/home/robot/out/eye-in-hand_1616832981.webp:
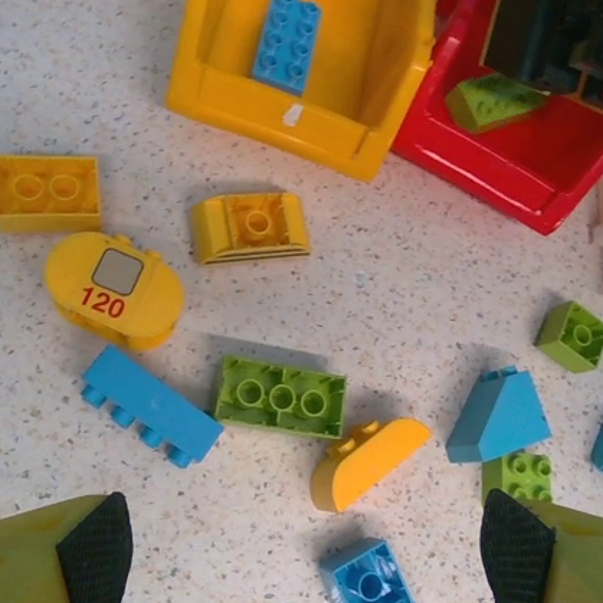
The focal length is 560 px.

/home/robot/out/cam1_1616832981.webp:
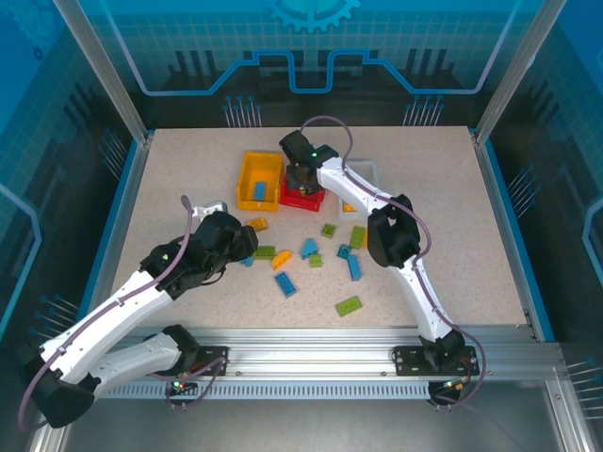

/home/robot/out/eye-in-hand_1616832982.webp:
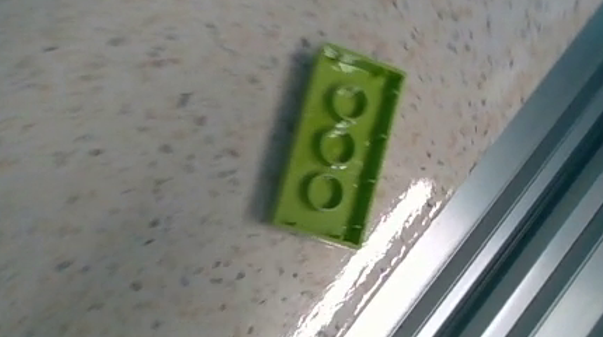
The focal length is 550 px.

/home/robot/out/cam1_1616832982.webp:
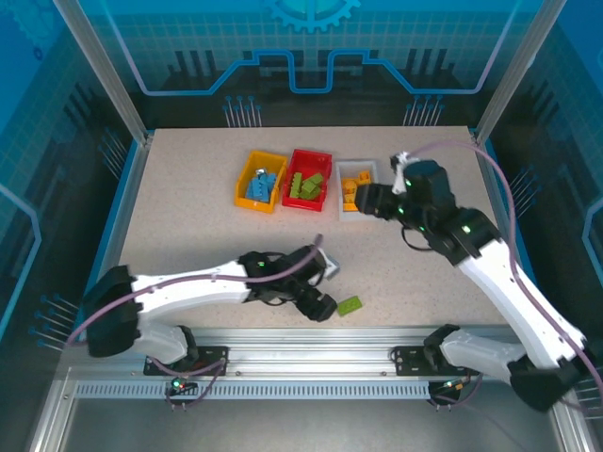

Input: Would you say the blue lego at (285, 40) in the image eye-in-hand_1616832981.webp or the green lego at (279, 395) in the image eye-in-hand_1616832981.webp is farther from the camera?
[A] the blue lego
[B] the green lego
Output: [A]
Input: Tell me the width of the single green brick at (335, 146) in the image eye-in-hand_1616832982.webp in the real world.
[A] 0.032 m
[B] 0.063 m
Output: [A]
